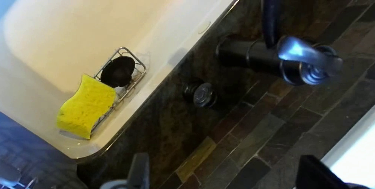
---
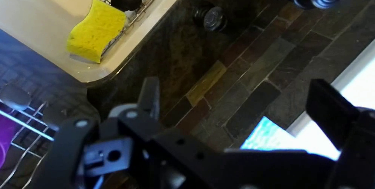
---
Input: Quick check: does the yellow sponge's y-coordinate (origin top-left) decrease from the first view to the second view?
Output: yes
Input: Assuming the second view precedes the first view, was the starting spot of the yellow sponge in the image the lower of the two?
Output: no
